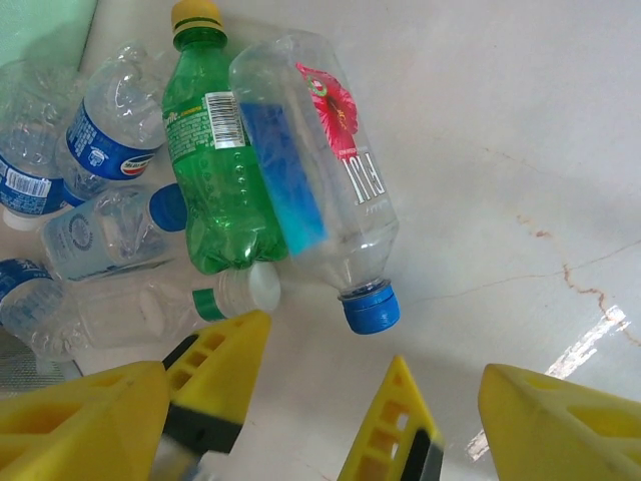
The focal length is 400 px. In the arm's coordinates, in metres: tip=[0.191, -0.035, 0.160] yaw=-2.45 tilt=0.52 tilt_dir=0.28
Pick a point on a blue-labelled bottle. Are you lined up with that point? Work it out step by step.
Blue-labelled bottle: at (326, 185)
Going straight down, the gripper lands at: (447, 238)
Gap right in the picture ≈ -0.051 m
Gap up in the picture ≈ 0.033 m
Picture right, in the arm's axes = (cos(yaw), sin(yaw)) = (cos(-2.45), sin(-2.45)) = (-0.770, -0.638)
Picture up, in the arm's axes = (-sin(yaw), cos(yaw)) = (0.638, -0.770)
Move = gap right × picture right + gap up × picture up = -0.051 × (-0.770, -0.638) + 0.033 × (0.638, -0.770) = (0.060, 0.007) m
New position = tip + move = (0.191, -0.035) + (0.060, 0.007) = (0.251, -0.028) m
Length of the move = √(0.060² + 0.007²) = 0.060 m
Lined up (within 0.02 m)? 0.060 ≥ 0.02, so no
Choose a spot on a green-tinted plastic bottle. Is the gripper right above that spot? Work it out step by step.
Green-tinted plastic bottle: at (232, 224)
Going straight down, the gripper lands at: (447, 238)
Gap right in the picture ≈ -0.105 m
Gap up in the picture ≈ 0.008 m
Picture right, in the arm's axes = (cos(yaw), sin(yaw)) = (cos(-2.45), sin(-2.45)) = (-0.770, -0.638)
Picture up, in the arm's axes = (-sin(yaw), cos(yaw)) = (0.638, -0.770)
Move = gap right × picture right + gap up × picture up = -0.105 × (-0.770, -0.638) + 0.008 × (0.638, -0.770) = (0.086, 0.061) m
New position = tip + move = (0.191, -0.035) + (0.086, 0.061) = (0.277, 0.026) m
Length of the move = √(0.086² + 0.061²) = 0.105 m
Lined up (within 0.02 m)? 0.105 ≥ 0.02, so no
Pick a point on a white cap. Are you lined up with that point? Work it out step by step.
White cap: at (18, 222)
Going straight down, the gripper lands at: (447, 238)
Gap right in the picture ≈ -0.380 m
Gap up in the picture ≈ -0.024 m (measured in the arm's xy plane; from this camera angle, the point appears above the landing spot)
Picture right, in the arm's axes = (cos(yaw), sin(yaw)) = (cos(-2.45), sin(-2.45)) = (-0.770, -0.638)
Picture up, in the arm's axes = (-sin(yaw), cos(yaw)) = (0.638, -0.770)
Move = gap right × picture right + gap up × picture up = -0.380 × (-0.770, -0.638) + (-0.024) × (0.638, -0.770) = (0.277, 0.261) m
New position = tip + move = (0.191, -0.035) + (0.277, 0.261) = (0.468, 0.226) m
Length of the move = √(0.277² + 0.261²) = 0.381 m
Lined up (within 0.02 m)? 0.381 ≥ 0.02, so no
